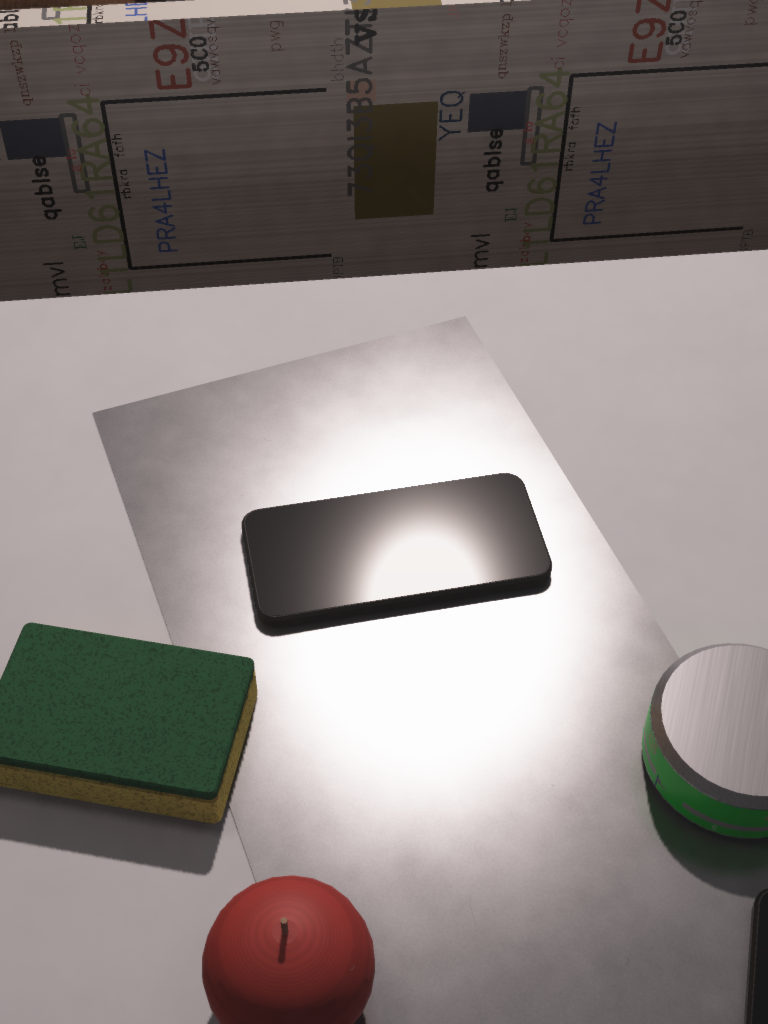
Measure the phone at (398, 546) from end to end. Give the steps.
True size ≈ 15.0 cm
Edge pixels: (249, 571), (538, 524)
Size in pixels = √((538 - 249)² + (571 - 524)²) = 293 px
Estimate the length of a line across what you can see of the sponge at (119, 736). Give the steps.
True size ≈ 7.6 cm
Edge pixels: (108, 804), (137, 639)
Size in pixels = √((137 - 108)² + (804 - 639)²) = 168 px
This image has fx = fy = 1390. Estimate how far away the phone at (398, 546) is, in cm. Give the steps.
Distance from the camera = focal length · true size / size in pixels = 1390 · 15.0 / 293 = 71.2 cm
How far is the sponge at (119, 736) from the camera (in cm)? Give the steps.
Distance from the camera = focal length · true size / size in pixels = 1390 · 7.6 / 168 = 62.9 cm
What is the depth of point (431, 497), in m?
0.729
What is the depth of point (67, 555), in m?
0.714
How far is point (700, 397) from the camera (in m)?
0.790
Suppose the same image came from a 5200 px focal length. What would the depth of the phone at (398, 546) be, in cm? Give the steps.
Distance from the camera = focal length · true size / size in pixels = 5200 · 15.0 / 293 = 266.2 cm
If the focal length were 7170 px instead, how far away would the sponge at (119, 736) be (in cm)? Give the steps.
Distance from the camera = focal length · true size / size in pixels = 7170 · 7.6 / 168 = 324.4 cm
